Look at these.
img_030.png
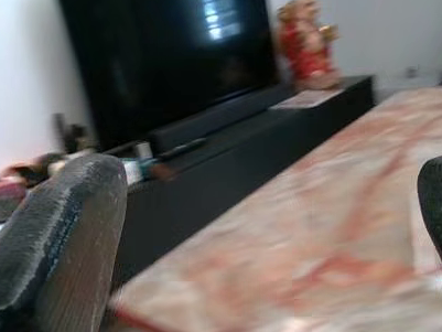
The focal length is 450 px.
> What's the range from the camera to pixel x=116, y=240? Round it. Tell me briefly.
I'd estimate 4 inches.
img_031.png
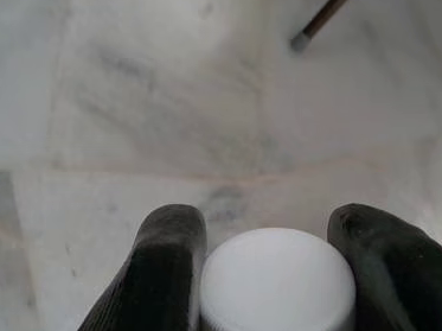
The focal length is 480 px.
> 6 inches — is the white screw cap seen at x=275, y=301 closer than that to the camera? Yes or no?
Yes
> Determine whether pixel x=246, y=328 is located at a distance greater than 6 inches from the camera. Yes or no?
No
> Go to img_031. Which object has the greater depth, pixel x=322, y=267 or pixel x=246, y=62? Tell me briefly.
Pixel x=246, y=62 is the more distant one.
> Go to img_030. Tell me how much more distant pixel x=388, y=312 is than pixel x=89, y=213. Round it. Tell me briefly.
The gap is 9 inches.
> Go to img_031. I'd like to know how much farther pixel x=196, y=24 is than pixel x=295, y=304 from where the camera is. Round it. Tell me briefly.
28 inches behind.
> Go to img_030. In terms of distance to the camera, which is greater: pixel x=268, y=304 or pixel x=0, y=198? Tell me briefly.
Pixel x=0, y=198 lies farther out.
